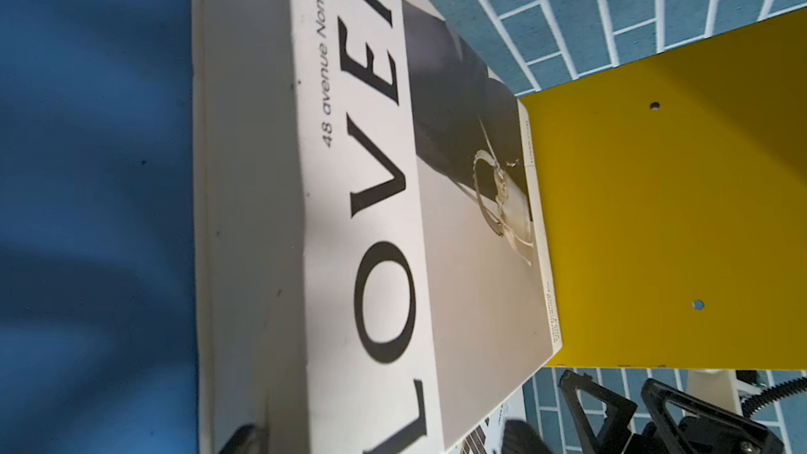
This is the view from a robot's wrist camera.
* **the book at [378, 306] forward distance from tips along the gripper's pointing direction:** 1.3 inches.
